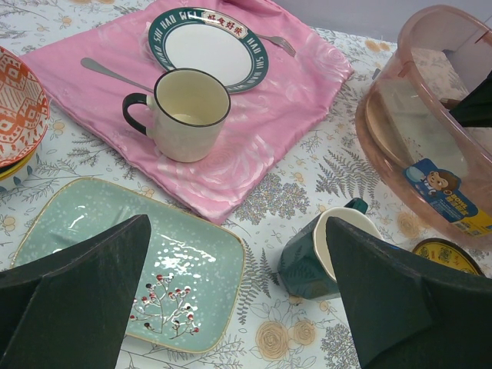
**Question:** Seen from the reverse side of a transparent slide of this photo, which side of the dark mug @ (306, 273) is the cream mug @ (188, 104) on: right or left?
**Answer:** right

**Question:** To widen the gap between the cream mug @ (188, 104) and the dark mug @ (306, 273) by moving only the dark mug @ (306, 273), should it be shoved left or right in the image?
**Answer:** right

